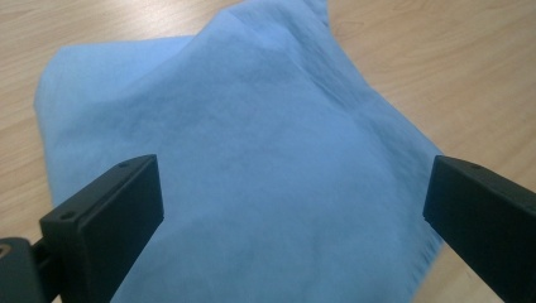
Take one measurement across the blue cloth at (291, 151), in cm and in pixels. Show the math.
True size ≈ 22.0 cm
Edge pixels: (45, 155), (437, 149)
Apparent size = √((437 - 45)² + (155 - 149)²) = 392 px
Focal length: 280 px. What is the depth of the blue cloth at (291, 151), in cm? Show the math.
Depth = focal length · true size / apparent size = 280 · 22.0 / 392 = 15.7 cm
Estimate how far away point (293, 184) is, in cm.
15.1
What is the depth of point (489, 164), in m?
0.173
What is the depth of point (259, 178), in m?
0.152
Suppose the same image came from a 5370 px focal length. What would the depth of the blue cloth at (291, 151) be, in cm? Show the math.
Depth = focal length · true size / apparent size = 5370 · 22.0 / 392 = 301.4 cm
